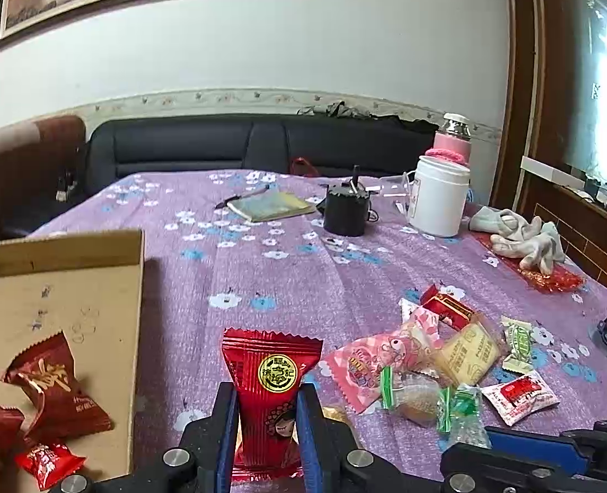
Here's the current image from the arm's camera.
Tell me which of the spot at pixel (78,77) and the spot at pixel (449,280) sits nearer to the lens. The spot at pixel (449,280).
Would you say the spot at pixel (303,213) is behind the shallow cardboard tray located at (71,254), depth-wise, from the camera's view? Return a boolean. True
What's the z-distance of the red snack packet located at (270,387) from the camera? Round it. 0.11 m.
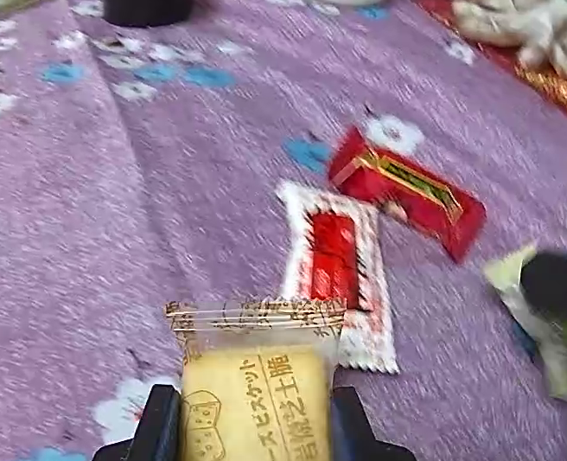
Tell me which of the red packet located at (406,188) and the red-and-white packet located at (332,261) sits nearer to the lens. The red-and-white packet.
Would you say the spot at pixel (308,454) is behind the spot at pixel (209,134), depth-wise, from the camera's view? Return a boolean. False
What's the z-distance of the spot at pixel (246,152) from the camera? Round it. 0.22 m.
